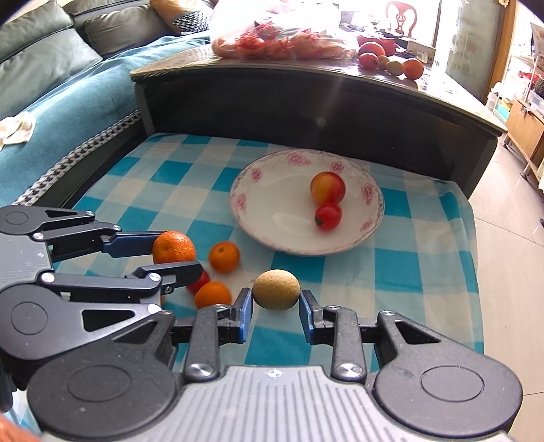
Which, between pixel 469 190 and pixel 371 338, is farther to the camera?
pixel 469 190

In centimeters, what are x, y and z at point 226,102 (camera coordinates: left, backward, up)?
(7.6, -35.3, 20.9)

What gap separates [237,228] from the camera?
28.9 centimetres

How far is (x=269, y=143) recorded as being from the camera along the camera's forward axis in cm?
39.2

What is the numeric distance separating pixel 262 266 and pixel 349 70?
27.0 centimetres

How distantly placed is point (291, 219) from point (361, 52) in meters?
0.295

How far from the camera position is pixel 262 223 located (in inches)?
10.97

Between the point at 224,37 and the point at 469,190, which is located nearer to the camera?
the point at 224,37

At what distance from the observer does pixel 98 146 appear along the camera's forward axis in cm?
36.0

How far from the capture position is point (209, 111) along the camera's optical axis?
0.374 m

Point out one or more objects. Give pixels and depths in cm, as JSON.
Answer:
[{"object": "peach-coloured fruit", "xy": [327, 187], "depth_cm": 27.1}, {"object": "tan brown fruit", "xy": [276, 289], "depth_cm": 13.2}, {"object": "red tomato", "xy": [328, 216], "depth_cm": 25.7}, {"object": "dark raised table", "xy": [305, 98], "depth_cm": 31.2}, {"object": "white flowered plate", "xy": [272, 218], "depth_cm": 28.8}]

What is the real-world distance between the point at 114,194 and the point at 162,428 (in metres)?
0.375

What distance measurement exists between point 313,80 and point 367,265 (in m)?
0.239

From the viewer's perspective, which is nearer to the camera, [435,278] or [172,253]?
[172,253]

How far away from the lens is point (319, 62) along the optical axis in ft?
0.951

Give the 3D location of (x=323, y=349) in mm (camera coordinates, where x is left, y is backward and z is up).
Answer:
(-42, -199, -97)

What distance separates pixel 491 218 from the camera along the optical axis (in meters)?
0.659

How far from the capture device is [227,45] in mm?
283
